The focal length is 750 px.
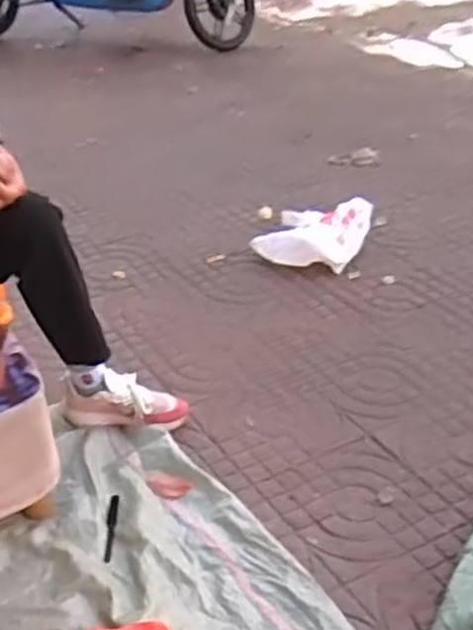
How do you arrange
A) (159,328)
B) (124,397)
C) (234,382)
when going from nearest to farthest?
1. (124,397)
2. (234,382)
3. (159,328)

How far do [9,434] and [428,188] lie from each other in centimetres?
143.5

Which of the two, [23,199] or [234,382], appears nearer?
[23,199]

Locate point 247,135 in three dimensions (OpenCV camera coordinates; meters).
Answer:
(0.028, -0.527, 2.361)

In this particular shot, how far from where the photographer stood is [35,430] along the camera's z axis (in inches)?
40.58

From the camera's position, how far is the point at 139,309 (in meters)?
1.640

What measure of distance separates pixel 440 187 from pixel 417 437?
3.236ft

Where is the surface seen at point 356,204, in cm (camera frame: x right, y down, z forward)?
(27.5, -25.0, 183.8)

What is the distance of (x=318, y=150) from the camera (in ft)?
7.416

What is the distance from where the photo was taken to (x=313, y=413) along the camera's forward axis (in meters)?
1.347

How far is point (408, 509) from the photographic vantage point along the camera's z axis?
45.61 inches

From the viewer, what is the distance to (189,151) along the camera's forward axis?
2.341m

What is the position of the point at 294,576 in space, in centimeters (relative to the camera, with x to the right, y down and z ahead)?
(8.3, 36.7, 103.1)

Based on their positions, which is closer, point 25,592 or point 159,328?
point 25,592

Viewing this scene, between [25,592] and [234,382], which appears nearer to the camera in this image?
[25,592]

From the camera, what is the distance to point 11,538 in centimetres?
108.2

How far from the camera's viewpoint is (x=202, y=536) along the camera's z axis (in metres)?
1.104

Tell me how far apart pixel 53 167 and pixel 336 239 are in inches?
40.04

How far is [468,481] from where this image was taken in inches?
47.91

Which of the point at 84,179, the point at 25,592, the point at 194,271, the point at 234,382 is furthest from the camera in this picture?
the point at 84,179

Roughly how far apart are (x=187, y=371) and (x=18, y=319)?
0.387 metres

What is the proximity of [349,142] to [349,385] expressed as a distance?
1.069 meters

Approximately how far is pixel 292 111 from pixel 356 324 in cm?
106.0
